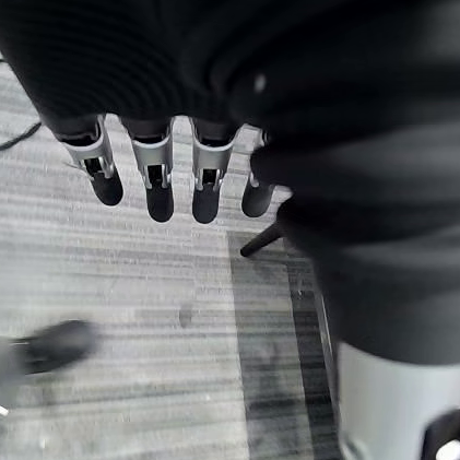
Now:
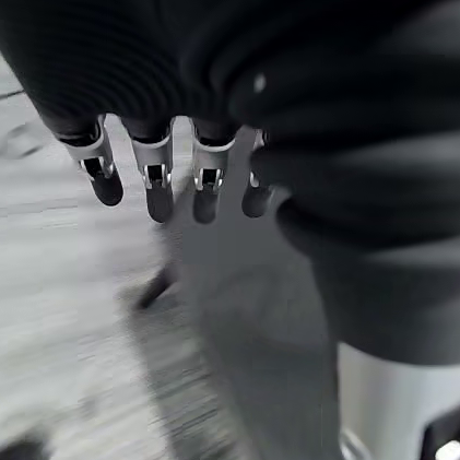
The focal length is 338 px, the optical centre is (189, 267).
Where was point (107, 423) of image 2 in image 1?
[195, 338]
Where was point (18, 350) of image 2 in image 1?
[139, 253]
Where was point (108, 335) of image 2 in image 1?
[209, 267]
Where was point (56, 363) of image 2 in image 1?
[166, 274]
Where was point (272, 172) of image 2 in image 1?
on the gripper
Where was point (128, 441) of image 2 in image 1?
[208, 360]
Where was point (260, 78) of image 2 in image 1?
on the gripper
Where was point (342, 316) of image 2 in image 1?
on the gripper
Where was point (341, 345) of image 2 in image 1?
on the gripper
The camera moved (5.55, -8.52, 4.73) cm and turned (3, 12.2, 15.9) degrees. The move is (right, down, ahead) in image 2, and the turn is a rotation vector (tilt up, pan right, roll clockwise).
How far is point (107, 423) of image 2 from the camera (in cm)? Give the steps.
Match in image 1: (195, 338)
Lens distortion: small
Corrected for the turn = (195, 338) rotated by (-3, -12.2, -15.9) degrees = (145, 363)
Disparity in y = 363 - 423 = -60 px
Pixels from centre = 363 - 267 = 96 px
Depth = (focal length * move down - pixels from centre * move ahead) / disparity = (338 * (-8.52) - 96 * 4.73) / (-60) = (-2879.76 - 454.08) / (-60) = -3333.84 / (-60) = 55.6 cm
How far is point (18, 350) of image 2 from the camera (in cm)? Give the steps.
Match in image 1: (139, 253)
Lens distortion: small
Corrected for the turn = (139, 253) rotated by (-3, -12.2, -15.9) degrees = (63, 296)
Disparity in y = 296 - 350 = -54 px
Pixels from centre = 296 - 267 = 29 px
Depth = (focal length * move down - pixels from centre * move ahead) / disparity = (338 * (-8.52) - 29 * 4.73) / (-54) = (-2879.76 - 137.17) / (-54) = -3016.93 / (-54) = 55.9 cm
